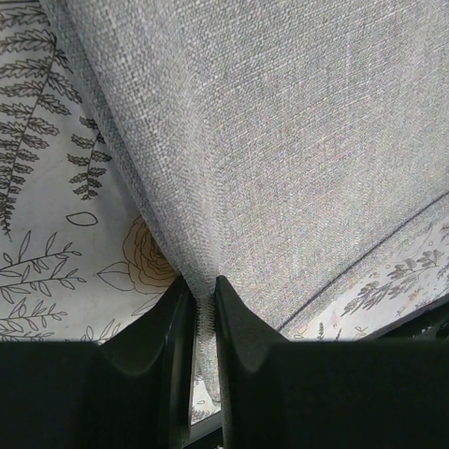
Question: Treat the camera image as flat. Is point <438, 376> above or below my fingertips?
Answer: below

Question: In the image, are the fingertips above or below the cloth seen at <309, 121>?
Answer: below

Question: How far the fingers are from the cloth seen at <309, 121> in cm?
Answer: 6.9 centimeters

